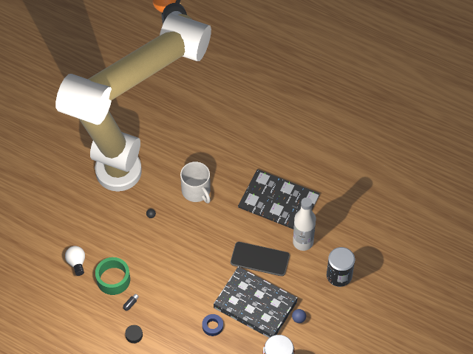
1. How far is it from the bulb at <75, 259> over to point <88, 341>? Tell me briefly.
roughly 0.8 ft
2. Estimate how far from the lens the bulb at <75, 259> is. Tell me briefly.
Estimated at 12.6 ft.
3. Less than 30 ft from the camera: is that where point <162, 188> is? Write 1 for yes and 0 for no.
1
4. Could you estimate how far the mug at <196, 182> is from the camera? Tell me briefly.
The depth is 13.2 ft.
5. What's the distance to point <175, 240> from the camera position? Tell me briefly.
12.9 ft from the camera.
